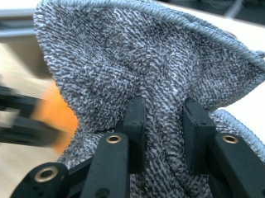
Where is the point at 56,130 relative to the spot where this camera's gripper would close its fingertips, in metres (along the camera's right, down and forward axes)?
(-0.081, 0.020, 0.043)

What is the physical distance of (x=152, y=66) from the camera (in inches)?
3.75

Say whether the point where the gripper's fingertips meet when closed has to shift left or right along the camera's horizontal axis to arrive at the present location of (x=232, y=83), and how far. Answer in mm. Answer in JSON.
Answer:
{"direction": "right", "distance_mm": 40}

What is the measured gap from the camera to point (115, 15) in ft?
0.306

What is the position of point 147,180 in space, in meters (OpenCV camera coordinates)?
(0.006, 0.036, 0.078)

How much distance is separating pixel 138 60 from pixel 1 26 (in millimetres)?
208

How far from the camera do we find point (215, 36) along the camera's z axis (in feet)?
0.307

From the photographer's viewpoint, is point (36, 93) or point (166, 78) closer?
point (166, 78)

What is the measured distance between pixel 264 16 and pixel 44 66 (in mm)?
2055

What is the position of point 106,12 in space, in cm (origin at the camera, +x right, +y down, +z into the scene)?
(-1.3, -4.5, 9.3)

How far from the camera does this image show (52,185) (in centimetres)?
5.3

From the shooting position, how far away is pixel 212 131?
7.1cm

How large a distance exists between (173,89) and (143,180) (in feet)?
0.148

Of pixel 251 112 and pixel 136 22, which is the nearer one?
pixel 136 22

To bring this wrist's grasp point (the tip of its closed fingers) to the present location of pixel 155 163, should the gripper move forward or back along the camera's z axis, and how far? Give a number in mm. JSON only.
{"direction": "back", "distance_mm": 31}

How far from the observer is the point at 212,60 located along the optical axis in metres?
0.101

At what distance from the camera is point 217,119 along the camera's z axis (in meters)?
0.093

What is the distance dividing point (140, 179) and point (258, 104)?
0.257 meters

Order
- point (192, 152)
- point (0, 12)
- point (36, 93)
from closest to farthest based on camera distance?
point (192, 152) < point (0, 12) < point (36, 93)

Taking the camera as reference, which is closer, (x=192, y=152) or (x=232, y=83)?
(x=192, y=152)

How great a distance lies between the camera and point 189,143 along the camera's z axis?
0.078 metres

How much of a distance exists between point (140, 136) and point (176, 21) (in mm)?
64

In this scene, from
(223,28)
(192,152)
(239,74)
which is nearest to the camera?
(192,152)

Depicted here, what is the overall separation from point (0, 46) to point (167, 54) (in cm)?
41.8

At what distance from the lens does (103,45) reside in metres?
0.095

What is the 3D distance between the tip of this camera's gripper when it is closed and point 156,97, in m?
0.022

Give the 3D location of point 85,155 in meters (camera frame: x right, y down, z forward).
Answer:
(-0.022, 0.027, 0.086)
